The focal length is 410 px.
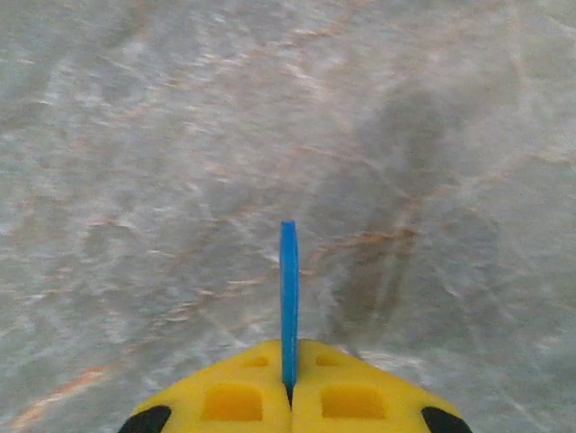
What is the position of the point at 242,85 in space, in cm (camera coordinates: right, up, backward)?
(-1.2, 3.5, -10.7)

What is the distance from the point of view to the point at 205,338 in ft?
0.411

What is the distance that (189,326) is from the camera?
12.6cm

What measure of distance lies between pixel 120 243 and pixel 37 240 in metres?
0.032

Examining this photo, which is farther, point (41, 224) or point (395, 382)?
point (41, 224)

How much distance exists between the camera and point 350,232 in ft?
0.352

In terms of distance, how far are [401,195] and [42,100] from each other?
111mm

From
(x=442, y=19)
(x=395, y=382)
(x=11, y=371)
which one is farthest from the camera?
(x=11, y=371)

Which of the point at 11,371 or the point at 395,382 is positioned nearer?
the point at 395,382

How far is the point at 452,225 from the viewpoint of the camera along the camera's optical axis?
10.0 cm

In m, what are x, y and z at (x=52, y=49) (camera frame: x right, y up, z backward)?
(-0.070, 0.050, -0.120)

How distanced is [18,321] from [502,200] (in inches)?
6.27

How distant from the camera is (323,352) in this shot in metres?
0.084

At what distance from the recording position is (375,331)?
110 mm

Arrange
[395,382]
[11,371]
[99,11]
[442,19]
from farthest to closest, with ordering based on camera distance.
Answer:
[11,371] > [99,11] > [442,19] > [395,382]

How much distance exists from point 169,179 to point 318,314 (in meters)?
0.057

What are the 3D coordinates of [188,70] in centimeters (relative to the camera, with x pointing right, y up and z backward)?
(-2.7, 4.0, -11.0)

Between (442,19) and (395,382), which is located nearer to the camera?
(395,382)

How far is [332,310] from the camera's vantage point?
11.3cm

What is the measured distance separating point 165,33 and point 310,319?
88 millimetres

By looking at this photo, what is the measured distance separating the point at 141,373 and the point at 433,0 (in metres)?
0.136

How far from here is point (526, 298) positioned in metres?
0.099

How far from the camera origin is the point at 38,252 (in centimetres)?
13.6
